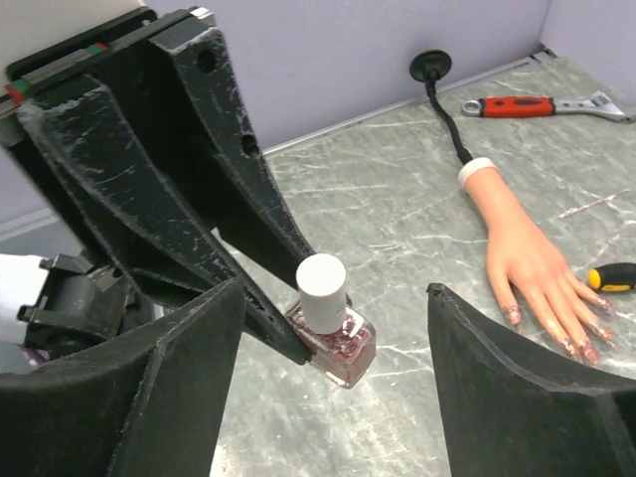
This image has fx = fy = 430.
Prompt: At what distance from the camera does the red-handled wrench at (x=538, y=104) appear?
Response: 61.3 centimeters

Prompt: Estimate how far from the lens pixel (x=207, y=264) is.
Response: 15.2 centimeters

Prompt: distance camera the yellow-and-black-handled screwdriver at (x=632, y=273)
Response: 42.5 centimeters

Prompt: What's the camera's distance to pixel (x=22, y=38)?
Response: 12.7 centimeters

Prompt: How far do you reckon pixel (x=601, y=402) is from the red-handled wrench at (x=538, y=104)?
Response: 67.8 centimeters

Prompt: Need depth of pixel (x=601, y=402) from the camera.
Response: 4.3 centimeters

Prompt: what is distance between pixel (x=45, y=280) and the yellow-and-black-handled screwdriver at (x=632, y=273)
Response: 56.0 centimeters

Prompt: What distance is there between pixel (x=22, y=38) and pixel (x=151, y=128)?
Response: 4.1 centimeters

